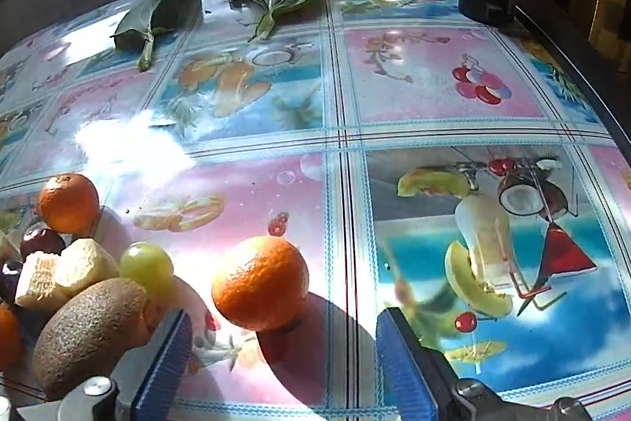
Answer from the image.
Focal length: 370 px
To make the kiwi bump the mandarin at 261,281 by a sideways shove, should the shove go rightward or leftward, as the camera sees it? rightward
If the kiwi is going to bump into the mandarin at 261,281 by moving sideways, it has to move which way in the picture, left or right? right
